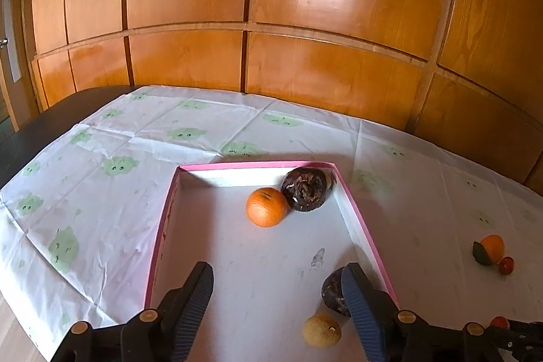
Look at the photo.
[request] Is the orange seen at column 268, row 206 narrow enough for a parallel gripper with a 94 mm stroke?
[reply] yep
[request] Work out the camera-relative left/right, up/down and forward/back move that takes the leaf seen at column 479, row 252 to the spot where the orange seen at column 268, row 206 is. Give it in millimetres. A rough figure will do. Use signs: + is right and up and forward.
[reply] (-267, 62, -7)
